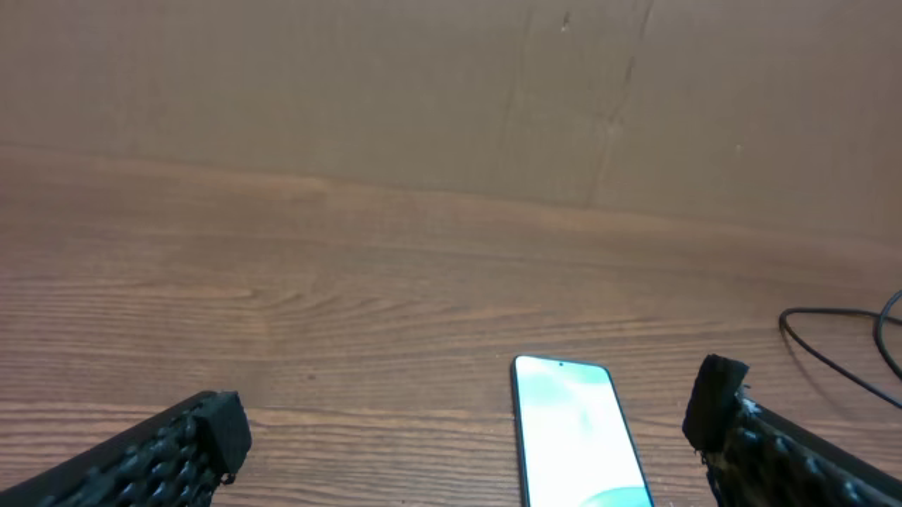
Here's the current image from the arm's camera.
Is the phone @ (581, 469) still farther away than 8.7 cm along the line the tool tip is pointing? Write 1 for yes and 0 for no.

1

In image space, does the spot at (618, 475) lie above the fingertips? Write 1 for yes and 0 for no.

0

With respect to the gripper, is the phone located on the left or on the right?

right

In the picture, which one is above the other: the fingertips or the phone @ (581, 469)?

the fingertips

